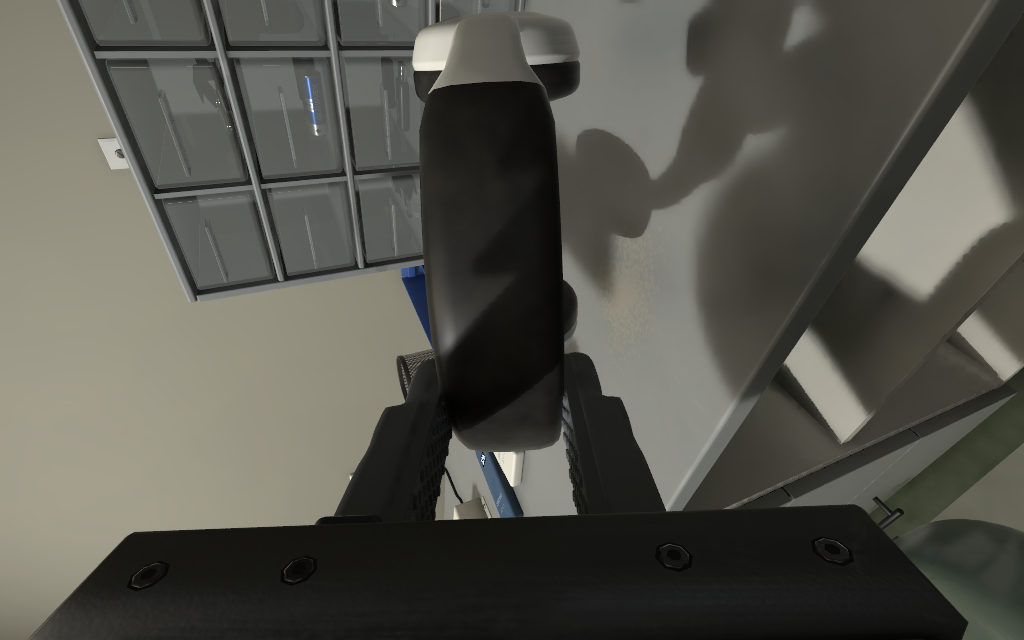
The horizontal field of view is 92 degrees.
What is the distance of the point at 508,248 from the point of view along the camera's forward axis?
0.383 feet

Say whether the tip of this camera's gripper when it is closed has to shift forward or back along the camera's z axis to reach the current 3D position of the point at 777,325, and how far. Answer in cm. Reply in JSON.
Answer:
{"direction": "forward", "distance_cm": 7.4}

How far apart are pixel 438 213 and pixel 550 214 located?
0.027 meters

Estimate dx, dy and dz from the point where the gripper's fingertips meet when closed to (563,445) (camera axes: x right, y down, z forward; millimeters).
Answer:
(54, 105, 332)

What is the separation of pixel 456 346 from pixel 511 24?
95 millimetres

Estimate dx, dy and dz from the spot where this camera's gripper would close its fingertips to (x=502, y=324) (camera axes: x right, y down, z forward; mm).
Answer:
(0, -20, -42)

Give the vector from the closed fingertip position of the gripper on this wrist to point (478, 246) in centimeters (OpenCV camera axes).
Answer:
(-0.6, -3.8, -4.6)

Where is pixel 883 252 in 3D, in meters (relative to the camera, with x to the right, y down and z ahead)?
(0.415, -0.075, 0.549)

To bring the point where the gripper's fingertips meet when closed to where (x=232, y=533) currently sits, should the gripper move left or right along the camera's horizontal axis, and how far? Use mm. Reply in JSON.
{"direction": "left", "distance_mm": 40}

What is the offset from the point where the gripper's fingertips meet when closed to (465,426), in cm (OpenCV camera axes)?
(-1.2, 1.1, -1.8)

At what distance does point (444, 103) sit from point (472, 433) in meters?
0.092

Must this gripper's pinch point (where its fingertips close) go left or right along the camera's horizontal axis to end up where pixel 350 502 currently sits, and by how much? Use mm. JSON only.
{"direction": "left", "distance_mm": 30}

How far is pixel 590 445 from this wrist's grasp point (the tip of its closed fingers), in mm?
55

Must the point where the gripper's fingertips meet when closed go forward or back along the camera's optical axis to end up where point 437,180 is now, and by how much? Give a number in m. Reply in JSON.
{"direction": "back", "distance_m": 0.044}

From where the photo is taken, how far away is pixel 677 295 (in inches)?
11.66

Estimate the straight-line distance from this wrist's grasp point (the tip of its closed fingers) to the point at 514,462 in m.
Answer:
0.466

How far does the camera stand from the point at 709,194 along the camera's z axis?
25.8 centimetres

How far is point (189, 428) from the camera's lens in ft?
2.524

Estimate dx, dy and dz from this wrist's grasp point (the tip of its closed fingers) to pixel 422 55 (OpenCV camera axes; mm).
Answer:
(-34, -126, 34)

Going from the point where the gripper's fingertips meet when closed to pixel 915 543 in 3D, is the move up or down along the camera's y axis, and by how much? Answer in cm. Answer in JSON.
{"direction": "down", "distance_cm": 11.6}
